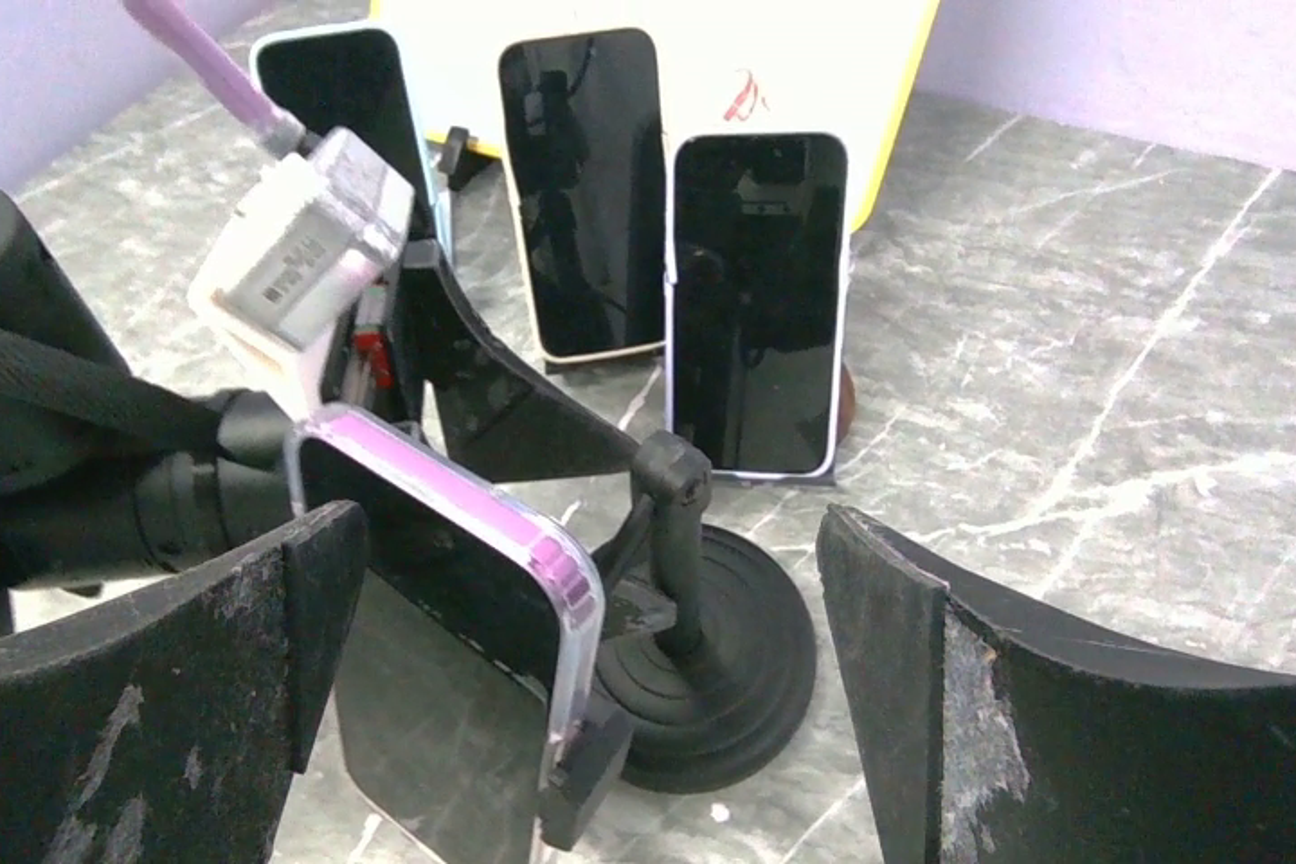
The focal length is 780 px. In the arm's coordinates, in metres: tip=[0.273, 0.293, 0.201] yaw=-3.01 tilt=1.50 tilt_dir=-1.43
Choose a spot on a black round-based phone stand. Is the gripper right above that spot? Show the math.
Black round-based phone stand: pixel (715, 701)
Going straight down, the gripper lands at: (645, 760)
Error right in the picture: about 0.028 m
Error up in the picture: about 0.022 m
Picture right, in the arm's axes = (cos(yaw), sin(yaw)) = (cos(-3.01), sin(-3.01)) = (-0.991, -0.131)
Picture up, in the arm's axes = (-sin(yaw), cos(yaw)) = (0.131, -0.991)
Move = error right * picture right + error up * picture up = 0.028 * (-0.991, -0.131) + 0.022 * (0.131, -0.991) = (-0.025, -0.025) m
Goal = tip + move = (0.273, 0.293) + (-0.025, -0.025) = (0.248, 0.268) m
Length of the move = sqrt((-0.025)^2 + (-0.025)^2) = 0.035 m
Lined up (within 0.02 m)? 0.035 >= 0.02, so no
